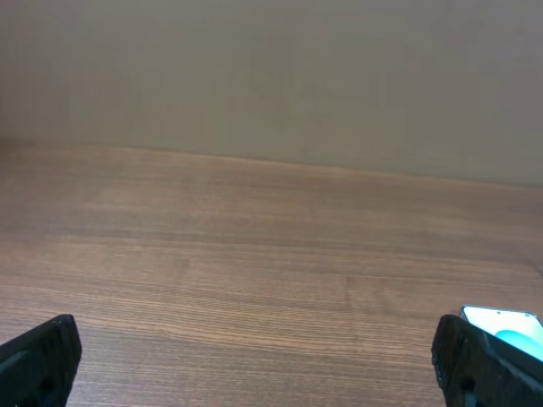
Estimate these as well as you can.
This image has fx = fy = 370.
How far off is the point at <506, 331> from the point at <175, 304> (cm)?
Answer: 29.6
Camera-wise, the point at <287, 304> or the point at <350, 57>, which is closer?
Answer: point at <287, 304>
Estimate the camera's range to the point at <532, 72>. [cm]
Answer: 55.9
does the point at <506, 331> sit further than 10 cm away from the lens
Reply YES or NO.
Answer: YES
